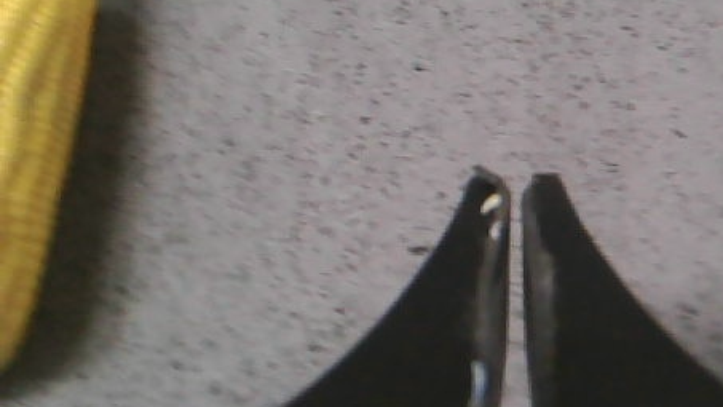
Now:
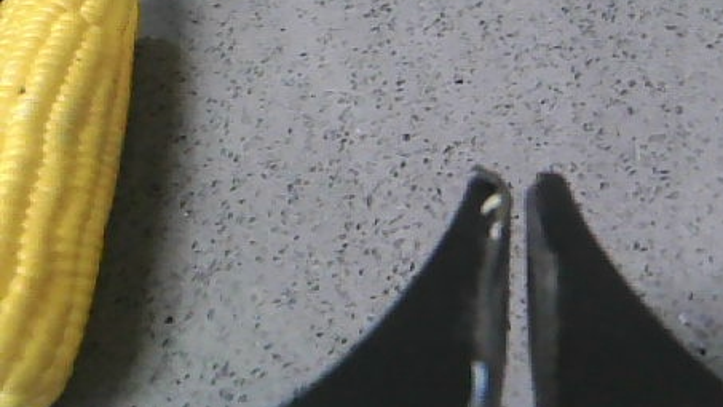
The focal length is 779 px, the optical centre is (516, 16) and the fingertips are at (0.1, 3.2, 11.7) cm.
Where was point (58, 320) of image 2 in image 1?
[10, 284]
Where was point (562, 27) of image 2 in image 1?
[522, 22]
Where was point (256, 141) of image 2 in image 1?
[213, 117]
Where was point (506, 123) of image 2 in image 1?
[464, 111]
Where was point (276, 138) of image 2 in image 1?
[234, 115]
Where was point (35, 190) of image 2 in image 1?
out of view
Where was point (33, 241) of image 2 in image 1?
out of view
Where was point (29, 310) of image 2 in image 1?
out of view
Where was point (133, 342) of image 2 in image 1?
[83, 310]
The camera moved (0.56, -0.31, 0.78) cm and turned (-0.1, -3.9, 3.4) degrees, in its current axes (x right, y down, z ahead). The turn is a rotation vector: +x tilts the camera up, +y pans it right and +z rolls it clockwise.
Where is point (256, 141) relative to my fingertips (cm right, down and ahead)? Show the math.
Match in image 1: (213, 117)
Lens distortion: small
With the camera's turn undone = (213, 117) rotated by (0.1, 3.9, -3.4) degrees = (279, 129)
Shift in x = 279 - 256 = 23 px
Pixels from centre = 279 - 516 = -237 px
Depth = (focal length * move right - pixels from centre * move ahead) / shift = (779 * 0.56 - (-237) * 0.78) / 23 = (436.24 - (-184.86)) / 23 = 621.1 / 23 = 27.0 cm
Right of the camera = (x - centre x) * depth / focal length = (256 - 516) * 27.0 / 779 = -9.0 cm
Down from the camera = (y - centre y) * depth / focal length = (141 - 16) * 27.0 / 779 = 4.3 cm
From the fingertips = (right, down, depth) - fingertips = (-9.0, 4.3, 27.0) - (0.1, 3.2, 11.7) = (-9.1, 1.1, 15.3) cm
Between the fingers? no
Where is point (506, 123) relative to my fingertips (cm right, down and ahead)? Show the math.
Match in image 1: (464, 111)
Lens distortion: small, but there's too little parallax to triangulate reliably
Depth: about 26.0 cm
Right of the camera = (x - centre x) * depth / focal length = (506 - 516) * 26.0 / 779 = -0.3 cm
Down from the camera = (y - centre y) * depth / focal length = (123 - 16) * 26.0 / 779 = 3.6 cm
From the fingertips = (right, down, depth) - fingertips = (-0.3, 3.6, 26.0) - (0.1, 3.2, 11.7) = (-0.4, 0.4, 14.3) cm
Between the fingers? no
